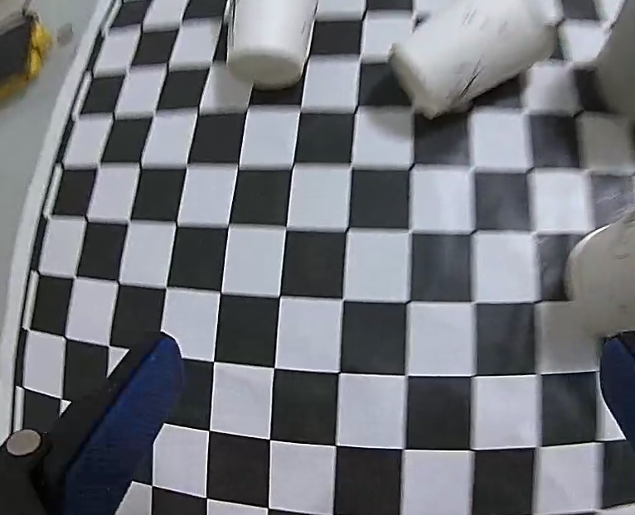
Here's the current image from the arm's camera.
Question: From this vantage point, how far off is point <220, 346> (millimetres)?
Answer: about 293 mm

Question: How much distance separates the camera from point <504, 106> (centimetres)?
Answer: about 30.1 cm

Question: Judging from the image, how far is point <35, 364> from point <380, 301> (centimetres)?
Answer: about 24.0 cm

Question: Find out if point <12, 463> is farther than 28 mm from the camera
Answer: yes

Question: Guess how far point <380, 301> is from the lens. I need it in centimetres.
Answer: about 28.5 cm

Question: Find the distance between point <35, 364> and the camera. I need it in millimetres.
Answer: about 311 mm

